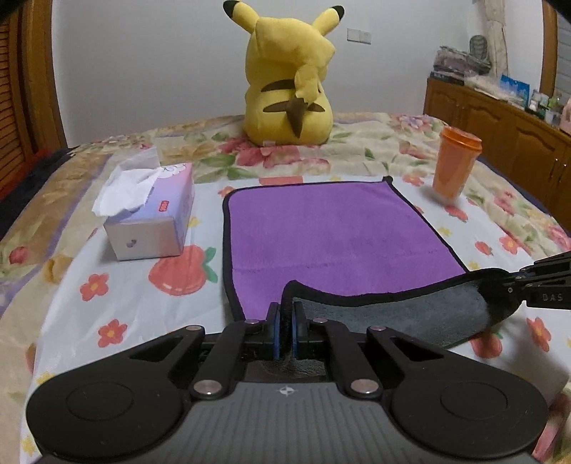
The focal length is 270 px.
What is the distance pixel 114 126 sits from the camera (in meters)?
1.301

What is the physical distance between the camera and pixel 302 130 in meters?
0.596

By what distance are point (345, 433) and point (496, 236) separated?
473 millimetres

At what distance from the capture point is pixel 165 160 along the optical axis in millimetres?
586

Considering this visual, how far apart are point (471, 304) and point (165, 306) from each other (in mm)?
301

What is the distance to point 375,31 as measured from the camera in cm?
122.6

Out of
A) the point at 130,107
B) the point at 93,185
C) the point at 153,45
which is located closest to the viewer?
the point at 93,185

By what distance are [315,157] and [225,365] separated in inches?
22.45

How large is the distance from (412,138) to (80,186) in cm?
99.9

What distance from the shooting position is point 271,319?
113mm

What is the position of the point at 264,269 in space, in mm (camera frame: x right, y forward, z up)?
(-26, 279, -24)

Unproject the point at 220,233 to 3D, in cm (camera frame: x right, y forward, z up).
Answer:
(-8.7, 33.0, 1.8)

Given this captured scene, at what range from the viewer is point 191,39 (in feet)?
3.596

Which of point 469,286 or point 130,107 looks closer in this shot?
point 469,286

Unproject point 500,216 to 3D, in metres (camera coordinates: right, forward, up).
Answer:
(0.458, 0.436, 0.065)

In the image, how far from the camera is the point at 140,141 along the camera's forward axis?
683 mm

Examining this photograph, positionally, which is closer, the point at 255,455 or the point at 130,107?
the point at 255,455

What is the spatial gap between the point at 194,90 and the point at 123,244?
1.450 metres

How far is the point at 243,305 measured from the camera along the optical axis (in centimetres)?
24.0

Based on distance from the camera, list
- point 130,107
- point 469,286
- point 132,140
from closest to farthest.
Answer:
point 469,286 → point 132,140 → point 130,107

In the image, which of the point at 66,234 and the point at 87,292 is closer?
the point at 87,292

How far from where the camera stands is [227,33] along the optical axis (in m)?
1.124

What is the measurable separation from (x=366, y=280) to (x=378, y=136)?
64.6cm
